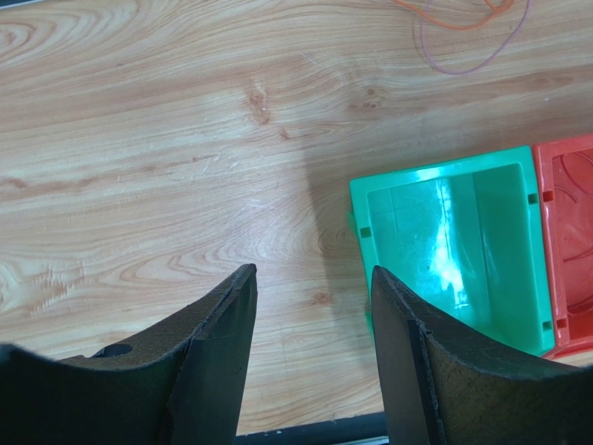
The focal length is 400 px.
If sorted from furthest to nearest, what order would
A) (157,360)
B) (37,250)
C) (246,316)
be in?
(37,250) > (246,316) > (157,360)

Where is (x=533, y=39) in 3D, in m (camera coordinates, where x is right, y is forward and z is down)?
(0.192, 0.315, -0.149)

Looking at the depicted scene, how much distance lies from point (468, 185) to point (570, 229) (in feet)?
0.323

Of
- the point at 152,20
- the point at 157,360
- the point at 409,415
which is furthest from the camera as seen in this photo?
the point at 152,20

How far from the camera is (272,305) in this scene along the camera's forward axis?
1.150 ft

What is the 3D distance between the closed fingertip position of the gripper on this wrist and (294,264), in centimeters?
19.7

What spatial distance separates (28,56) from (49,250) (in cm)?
15.8

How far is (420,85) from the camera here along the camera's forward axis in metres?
0.322

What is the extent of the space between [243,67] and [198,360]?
29.2 centimetres

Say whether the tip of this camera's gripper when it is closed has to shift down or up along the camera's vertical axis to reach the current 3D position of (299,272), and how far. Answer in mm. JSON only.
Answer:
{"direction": "down", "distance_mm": 23}

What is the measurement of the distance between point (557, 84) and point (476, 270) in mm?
167

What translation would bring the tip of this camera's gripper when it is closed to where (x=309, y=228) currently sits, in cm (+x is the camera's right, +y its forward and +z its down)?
(0.5, 19.2, -1.5)

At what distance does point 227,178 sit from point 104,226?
112 millimetres

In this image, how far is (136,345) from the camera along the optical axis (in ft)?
0.250

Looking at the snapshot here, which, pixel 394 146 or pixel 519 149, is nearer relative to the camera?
pixel 519 149

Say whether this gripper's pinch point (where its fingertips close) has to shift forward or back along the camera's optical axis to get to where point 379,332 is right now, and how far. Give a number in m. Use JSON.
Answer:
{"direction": "back", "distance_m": 0.024}

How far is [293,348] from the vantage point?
0.355 meters

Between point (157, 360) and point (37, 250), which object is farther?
point (37, 250)

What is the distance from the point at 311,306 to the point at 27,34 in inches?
12.50

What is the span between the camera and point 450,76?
321 mm

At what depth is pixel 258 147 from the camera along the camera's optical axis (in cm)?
33.3

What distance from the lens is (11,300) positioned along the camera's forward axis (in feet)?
1.168

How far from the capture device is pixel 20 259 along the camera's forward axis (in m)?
0.351

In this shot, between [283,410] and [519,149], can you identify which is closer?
[519,149]

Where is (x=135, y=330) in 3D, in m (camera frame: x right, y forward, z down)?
(-0.141, 0.357, 0.095)

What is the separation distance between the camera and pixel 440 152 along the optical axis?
0.329m

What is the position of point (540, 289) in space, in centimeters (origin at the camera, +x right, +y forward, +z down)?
(16.5, 26.1, 4.5)
